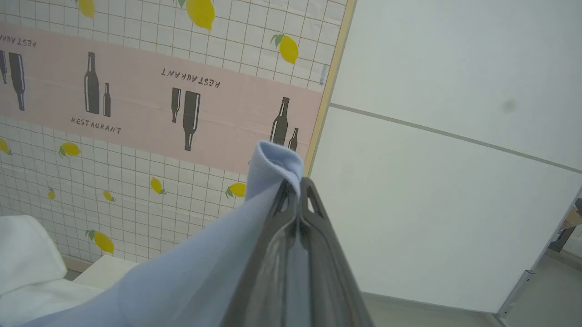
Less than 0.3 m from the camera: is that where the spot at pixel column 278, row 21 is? no
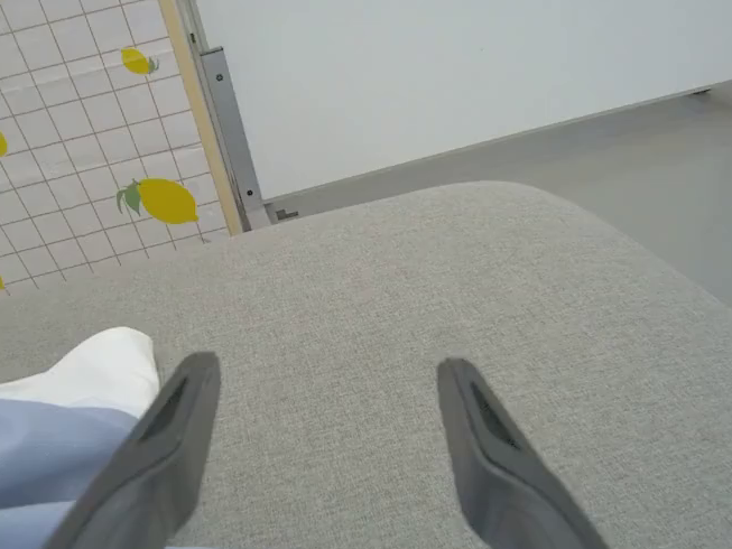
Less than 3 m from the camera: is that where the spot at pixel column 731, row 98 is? yes
